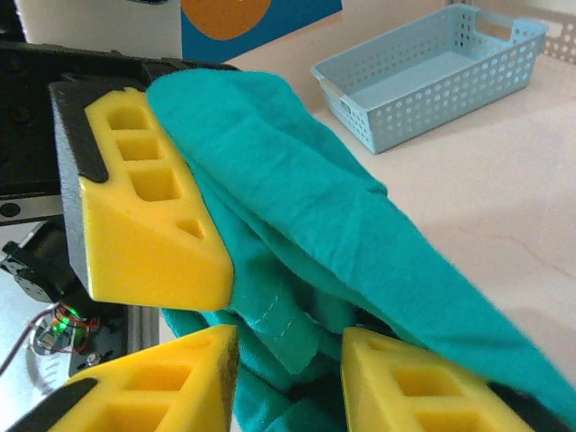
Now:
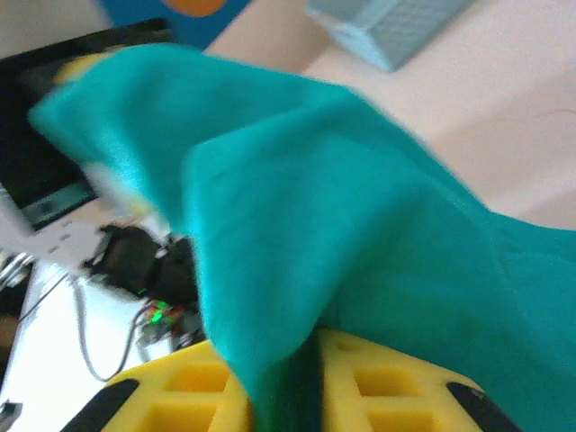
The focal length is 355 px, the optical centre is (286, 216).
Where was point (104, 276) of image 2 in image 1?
[22, 267]
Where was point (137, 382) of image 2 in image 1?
on the gripper
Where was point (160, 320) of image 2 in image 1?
[64, 330]
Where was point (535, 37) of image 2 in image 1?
[498, 169]
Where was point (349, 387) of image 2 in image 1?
on the gripper
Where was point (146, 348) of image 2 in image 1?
[39, 358]
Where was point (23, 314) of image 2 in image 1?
out of view
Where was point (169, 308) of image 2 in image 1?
[81, 319]
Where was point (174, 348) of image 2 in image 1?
[74, 366]
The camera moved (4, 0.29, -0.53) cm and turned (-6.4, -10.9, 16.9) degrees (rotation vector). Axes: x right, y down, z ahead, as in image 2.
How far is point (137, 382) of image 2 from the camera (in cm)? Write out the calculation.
In image 1: it moves with the camera, so can't triangulate
Depth ≈ 6.3 cm
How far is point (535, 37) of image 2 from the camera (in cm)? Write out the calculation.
In image 1: (498, 169)
Lens distortion: small
Without the rotation = (498, 169) rotated by (6.4, 10.9, -16.9) degrees = (576, 36)
Disparity in x = 576 - 535 = 41 px
Pixels from centre = 576 - 286 = 290 px
Depth = (focal length * move right - pixels from centre * move ahead) / disparity = (355 * 4 - 290 * (-0.53)) / 41 = (1420 - (-153.7)) / 41 = 1573.7 / 41 = 38.4 cm
